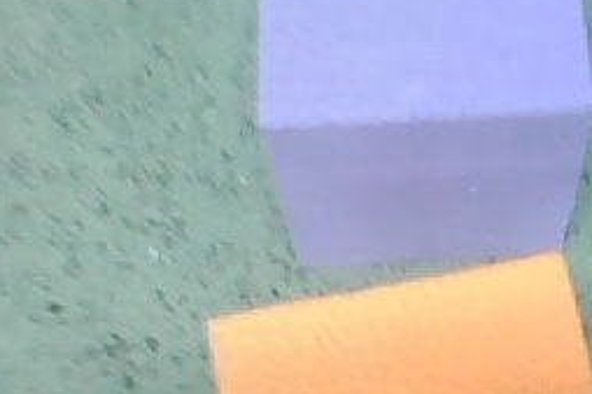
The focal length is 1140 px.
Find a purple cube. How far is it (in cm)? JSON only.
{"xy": [423, 29], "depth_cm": 20.9}
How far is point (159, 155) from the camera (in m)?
0.270
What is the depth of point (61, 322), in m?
0.253
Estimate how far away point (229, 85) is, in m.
0.278
